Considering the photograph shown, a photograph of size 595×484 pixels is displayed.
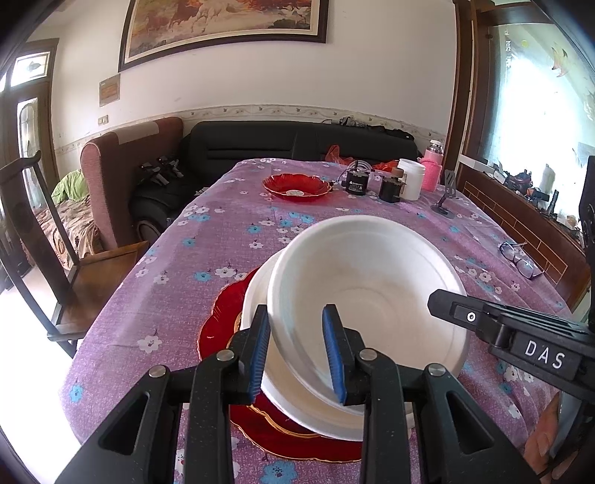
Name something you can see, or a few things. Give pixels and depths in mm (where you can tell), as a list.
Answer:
- wooden chair (55,253)
- red plate (223,317): 189 mm
- white jar (411,179): 560 mm
- white bowl (372,290): 173 mm
- phone stand (446,194): 528 mm
- pink bottle (433,169): 646 mm

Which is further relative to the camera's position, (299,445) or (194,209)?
(194,209)

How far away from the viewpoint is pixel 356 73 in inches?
53.87

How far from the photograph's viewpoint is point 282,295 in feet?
0.392

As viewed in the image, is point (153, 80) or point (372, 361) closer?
point (372, 361)

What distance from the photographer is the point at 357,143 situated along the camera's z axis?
149.3 cm

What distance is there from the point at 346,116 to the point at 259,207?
159.6 cm

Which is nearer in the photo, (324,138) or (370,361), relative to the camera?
(370,361)

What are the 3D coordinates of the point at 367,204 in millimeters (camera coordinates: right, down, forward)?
(172, -113, 529)

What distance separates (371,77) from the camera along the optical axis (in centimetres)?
137.5

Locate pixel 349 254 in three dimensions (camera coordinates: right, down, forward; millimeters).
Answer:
(39, 2, 169)

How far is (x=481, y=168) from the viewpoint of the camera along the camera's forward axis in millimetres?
1065

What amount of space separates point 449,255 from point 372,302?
0.326 m

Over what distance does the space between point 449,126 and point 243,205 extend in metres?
1.862

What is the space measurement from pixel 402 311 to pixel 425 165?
0.705 metres

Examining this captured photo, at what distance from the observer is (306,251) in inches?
5.77

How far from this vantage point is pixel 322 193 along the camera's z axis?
0.491m

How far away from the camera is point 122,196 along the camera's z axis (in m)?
1.014
